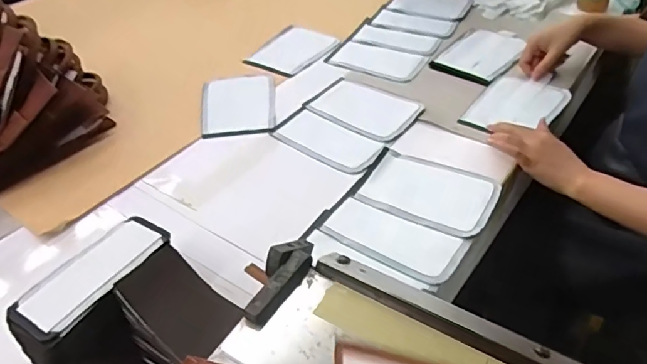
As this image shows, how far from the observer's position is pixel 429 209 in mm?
690

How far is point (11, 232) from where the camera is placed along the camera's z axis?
2.351ft

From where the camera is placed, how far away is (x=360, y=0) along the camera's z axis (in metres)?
1.30

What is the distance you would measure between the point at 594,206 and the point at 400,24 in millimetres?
593

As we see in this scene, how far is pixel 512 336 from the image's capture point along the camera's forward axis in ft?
1.35

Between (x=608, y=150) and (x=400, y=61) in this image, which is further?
(x=400, y=61)

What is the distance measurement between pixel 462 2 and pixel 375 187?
0.66m

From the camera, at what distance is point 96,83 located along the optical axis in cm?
91.9

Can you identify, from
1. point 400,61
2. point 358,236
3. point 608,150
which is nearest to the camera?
point 358,236

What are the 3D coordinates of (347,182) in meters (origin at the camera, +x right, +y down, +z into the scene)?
(0.036, 0.000, 0.742)

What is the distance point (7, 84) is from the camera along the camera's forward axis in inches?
28.70

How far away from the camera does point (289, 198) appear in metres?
0.73

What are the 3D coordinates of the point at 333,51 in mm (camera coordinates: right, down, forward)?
(20, -265, 1025)

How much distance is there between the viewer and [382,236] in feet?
2.16

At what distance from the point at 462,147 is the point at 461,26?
0.42 m

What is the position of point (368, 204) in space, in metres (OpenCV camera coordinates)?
(0.063, 0.031, 0.703)

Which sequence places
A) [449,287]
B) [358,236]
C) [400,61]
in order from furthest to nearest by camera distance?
[400,61] → [449,287] → [358,236]

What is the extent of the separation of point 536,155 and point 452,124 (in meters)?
0.15

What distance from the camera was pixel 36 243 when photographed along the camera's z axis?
0.71 metres

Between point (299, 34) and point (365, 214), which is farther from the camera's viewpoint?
point (299, 34)

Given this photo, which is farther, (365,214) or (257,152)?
(257,152)

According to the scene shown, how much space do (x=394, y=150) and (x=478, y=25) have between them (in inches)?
19.44

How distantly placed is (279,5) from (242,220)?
786mm
